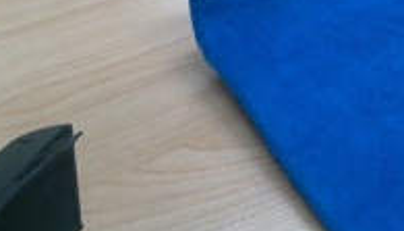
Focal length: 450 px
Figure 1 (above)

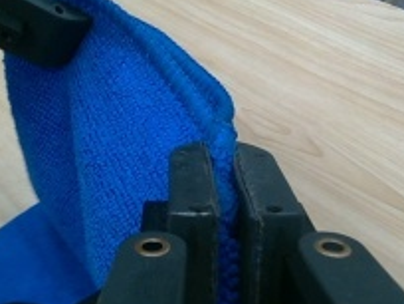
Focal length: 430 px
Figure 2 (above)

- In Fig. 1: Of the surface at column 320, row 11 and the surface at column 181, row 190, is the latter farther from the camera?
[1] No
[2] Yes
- [1] No
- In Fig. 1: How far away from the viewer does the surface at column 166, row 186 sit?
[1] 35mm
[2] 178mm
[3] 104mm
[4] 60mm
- [2] 178mm
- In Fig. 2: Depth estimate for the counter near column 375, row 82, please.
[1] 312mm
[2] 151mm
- [1] 312mm
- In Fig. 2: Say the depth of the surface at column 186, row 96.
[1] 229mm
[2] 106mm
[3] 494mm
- [2] 106mm
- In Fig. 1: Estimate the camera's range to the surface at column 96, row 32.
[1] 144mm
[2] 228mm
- [2] 228mm
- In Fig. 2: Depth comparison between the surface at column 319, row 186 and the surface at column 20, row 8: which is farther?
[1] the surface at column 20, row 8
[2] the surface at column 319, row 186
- [2] the surface at column 319, row 186
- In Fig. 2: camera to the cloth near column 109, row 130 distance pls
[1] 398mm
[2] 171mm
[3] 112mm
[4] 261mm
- [3] 112mm
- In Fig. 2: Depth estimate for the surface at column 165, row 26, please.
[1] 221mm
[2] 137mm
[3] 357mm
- [3] 357mm
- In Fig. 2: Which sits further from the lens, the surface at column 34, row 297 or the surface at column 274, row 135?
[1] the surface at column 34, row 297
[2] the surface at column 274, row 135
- [2] the surface at column 274, row 135
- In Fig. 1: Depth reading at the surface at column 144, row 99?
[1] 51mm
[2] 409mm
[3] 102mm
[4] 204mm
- [4] 204mm
